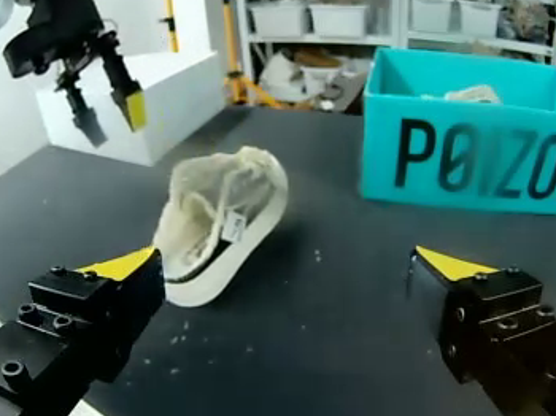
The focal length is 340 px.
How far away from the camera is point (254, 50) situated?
2535 millimetres

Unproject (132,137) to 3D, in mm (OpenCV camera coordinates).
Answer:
(-270, -121, 572)

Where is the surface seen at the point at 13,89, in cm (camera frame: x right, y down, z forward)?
(-127.1, -47.3, 116.2)

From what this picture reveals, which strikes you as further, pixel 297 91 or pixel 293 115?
pixel 297 91

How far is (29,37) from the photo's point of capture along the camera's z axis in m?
0.224

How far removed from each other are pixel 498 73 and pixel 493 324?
643mm

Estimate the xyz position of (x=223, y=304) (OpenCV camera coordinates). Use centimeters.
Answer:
(-5.8, 10.5, 35.0)

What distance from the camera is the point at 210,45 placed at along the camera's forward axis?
2227mm

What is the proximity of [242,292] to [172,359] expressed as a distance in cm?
10.8

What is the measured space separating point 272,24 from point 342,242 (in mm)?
2297

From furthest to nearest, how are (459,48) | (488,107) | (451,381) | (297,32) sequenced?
1. (297,32)
2. (459,48)
3. (488,107)
4. (451,381)

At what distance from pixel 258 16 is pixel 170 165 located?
213.1cm

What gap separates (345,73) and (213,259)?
7.424 ft

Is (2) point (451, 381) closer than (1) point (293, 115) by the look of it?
Yes

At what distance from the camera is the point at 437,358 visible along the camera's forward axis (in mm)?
271

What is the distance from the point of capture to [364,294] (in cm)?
34.3

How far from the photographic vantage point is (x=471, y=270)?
92 millimetres

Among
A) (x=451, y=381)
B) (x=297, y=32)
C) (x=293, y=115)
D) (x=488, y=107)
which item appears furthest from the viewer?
(x=297, y=32)

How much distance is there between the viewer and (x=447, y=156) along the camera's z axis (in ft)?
1.267

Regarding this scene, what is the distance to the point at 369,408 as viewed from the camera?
24.4 centimetres

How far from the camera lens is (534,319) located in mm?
67

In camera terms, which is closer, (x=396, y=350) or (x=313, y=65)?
(x=396, y=350)
